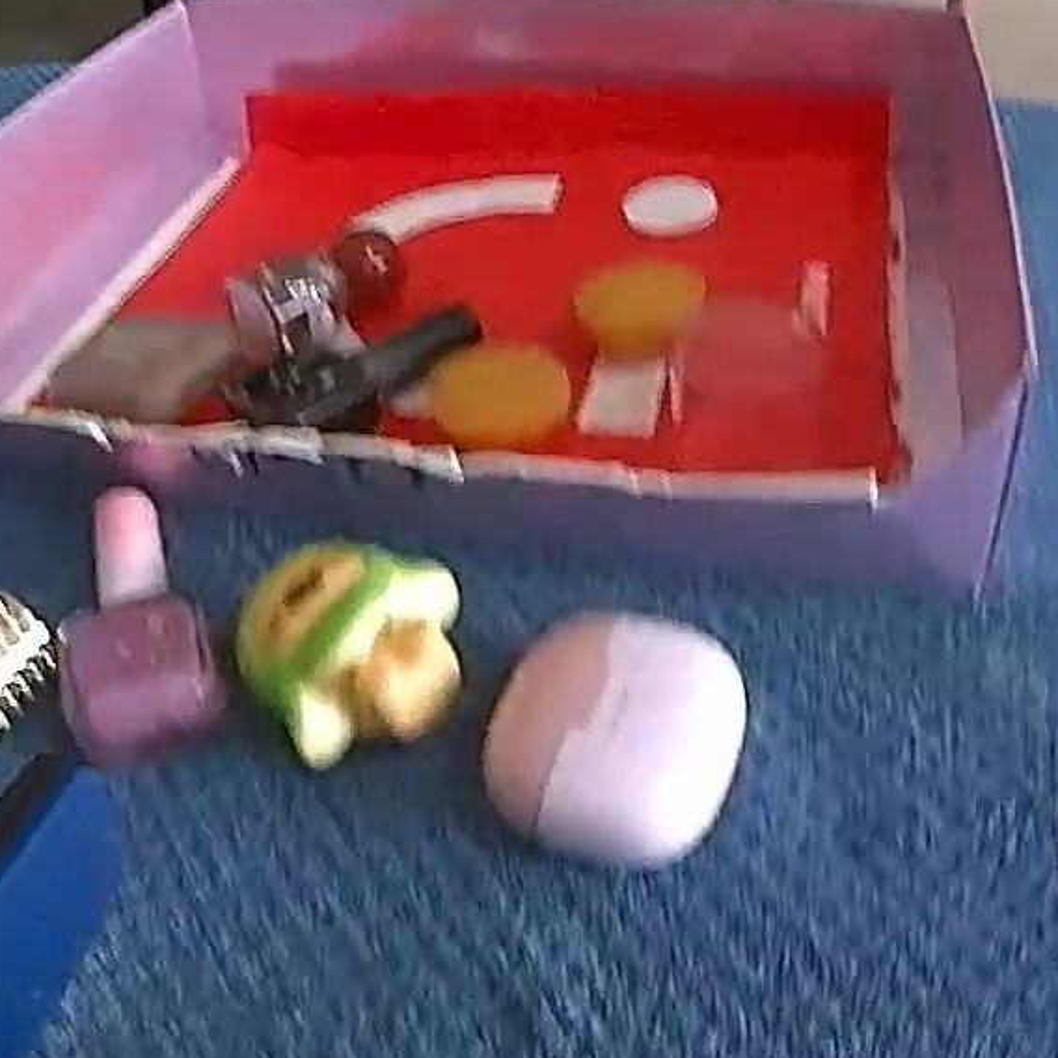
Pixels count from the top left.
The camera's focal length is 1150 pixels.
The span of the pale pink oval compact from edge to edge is 4.7 cm.
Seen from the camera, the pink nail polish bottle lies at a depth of 22.6 cm.
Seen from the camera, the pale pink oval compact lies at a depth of 20.5 cm.
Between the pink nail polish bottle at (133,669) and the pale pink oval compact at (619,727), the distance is 10.5 cm.
